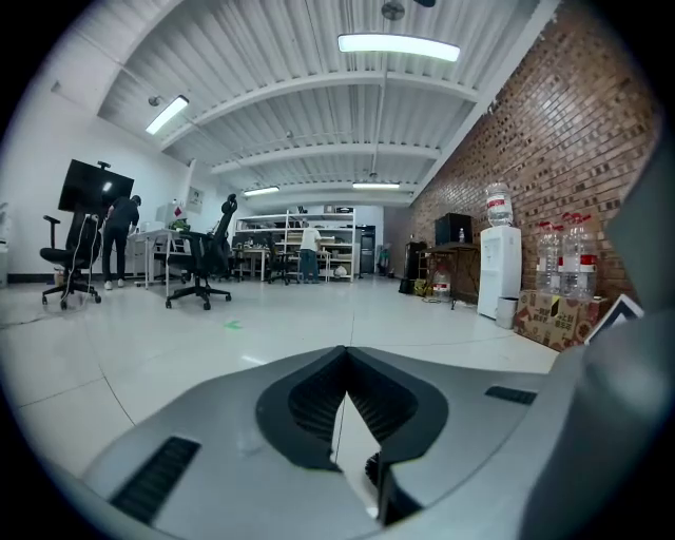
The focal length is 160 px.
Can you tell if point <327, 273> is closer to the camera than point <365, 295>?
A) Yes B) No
B) No
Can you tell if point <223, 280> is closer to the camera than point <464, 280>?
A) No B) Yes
A) No
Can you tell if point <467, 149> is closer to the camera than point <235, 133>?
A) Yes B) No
A) Yes
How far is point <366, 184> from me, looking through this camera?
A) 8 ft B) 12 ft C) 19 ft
B) 12 ft
